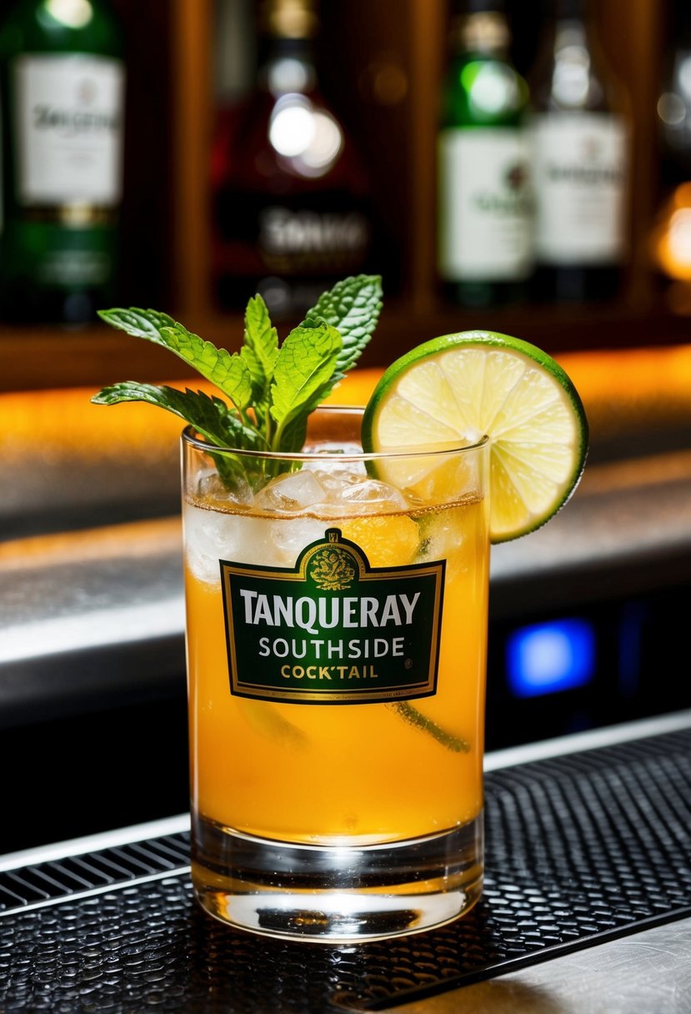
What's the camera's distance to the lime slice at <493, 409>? 52.6 cm
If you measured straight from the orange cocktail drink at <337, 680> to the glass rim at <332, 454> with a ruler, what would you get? 5.0 cm
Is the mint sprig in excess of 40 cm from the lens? Yes
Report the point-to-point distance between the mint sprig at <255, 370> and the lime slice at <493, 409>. 5.8 cm
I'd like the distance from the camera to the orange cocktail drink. 48.6 cm
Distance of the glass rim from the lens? 49.3 cm
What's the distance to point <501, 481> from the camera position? 53.7 cm
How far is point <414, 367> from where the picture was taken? 51.7 cm
